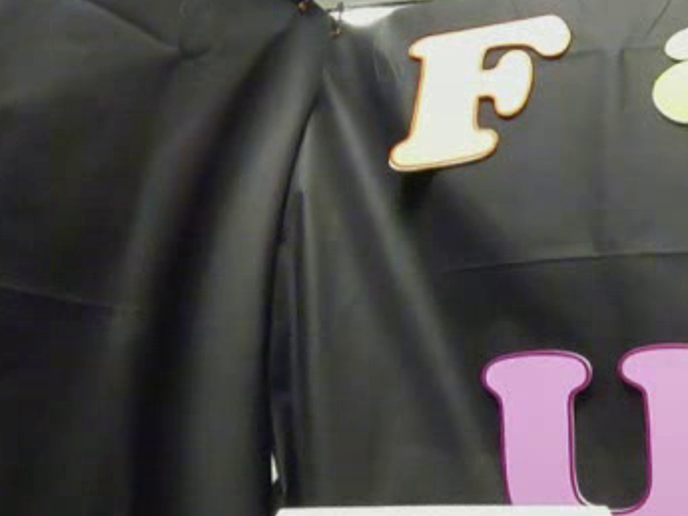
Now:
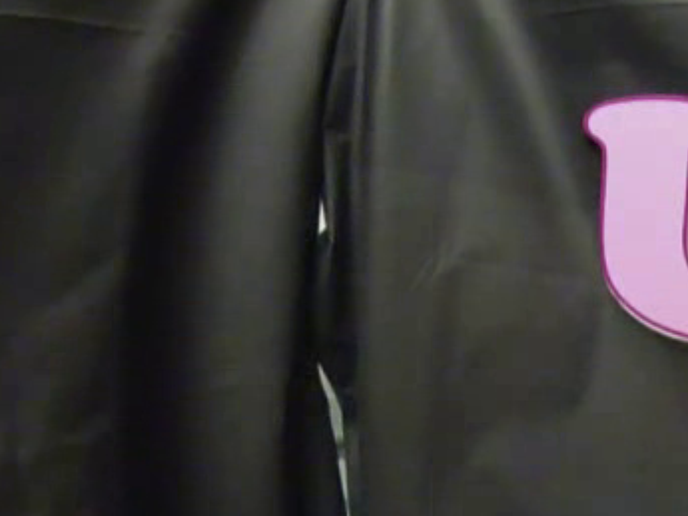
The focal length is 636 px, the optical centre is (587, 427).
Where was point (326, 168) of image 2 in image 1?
[274, 426]
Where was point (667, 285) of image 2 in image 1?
[561, 515]
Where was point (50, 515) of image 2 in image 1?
out of view
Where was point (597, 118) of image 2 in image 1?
[492, 373]
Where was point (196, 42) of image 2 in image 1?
[160, 320]
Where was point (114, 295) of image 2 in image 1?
out of view
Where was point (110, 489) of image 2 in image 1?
out of view
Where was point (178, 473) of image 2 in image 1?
out of view
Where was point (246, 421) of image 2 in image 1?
out of view
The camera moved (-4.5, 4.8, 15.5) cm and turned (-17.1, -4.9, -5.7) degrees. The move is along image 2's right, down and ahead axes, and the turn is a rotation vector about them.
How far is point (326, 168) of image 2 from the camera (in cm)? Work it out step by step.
Same point in image 1: (274, 426)
Lens distortion: too large to triangulate
Depth by eye: about 60.4 cm
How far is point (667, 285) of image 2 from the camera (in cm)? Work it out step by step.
Same point in image 1: (561, 515)
Lens distortion: too large to triangulate
Depth by eye: about 59.8 cm
